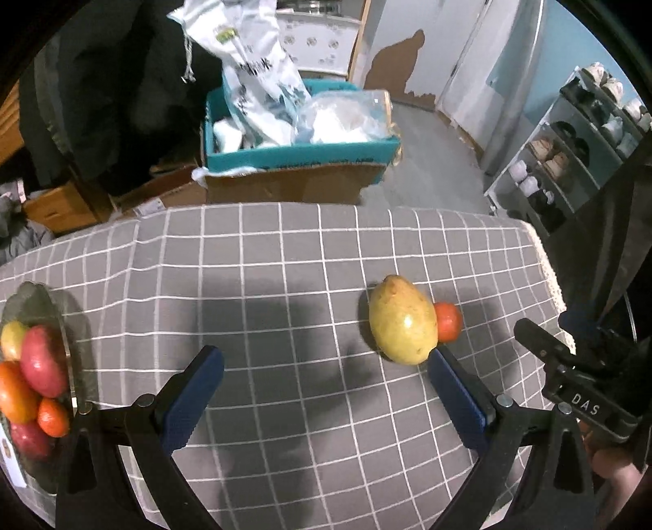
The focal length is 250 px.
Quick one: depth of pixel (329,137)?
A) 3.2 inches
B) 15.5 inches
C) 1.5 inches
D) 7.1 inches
B)
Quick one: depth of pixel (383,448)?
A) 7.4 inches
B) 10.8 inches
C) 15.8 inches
A)
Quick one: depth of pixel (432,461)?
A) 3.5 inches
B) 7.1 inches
B)
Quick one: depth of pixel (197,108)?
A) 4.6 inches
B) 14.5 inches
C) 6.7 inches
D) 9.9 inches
B)
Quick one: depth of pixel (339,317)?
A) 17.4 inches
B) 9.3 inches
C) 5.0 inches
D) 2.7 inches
B)
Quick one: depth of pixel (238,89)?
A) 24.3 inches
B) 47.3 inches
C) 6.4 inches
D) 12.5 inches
D)
